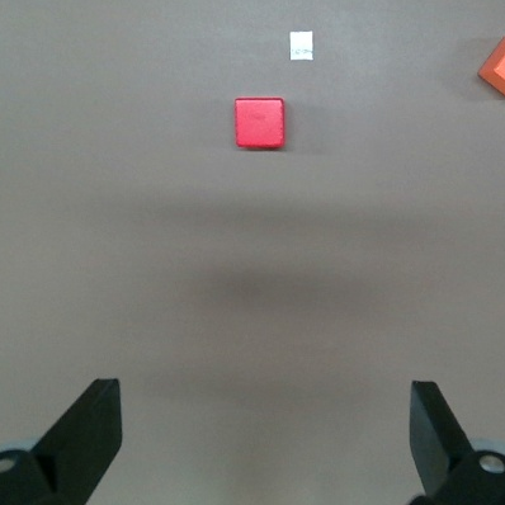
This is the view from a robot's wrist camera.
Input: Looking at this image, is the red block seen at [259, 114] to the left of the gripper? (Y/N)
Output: Y
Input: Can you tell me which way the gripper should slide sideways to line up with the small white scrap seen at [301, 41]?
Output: Right
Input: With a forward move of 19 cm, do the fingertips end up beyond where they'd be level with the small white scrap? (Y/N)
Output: N
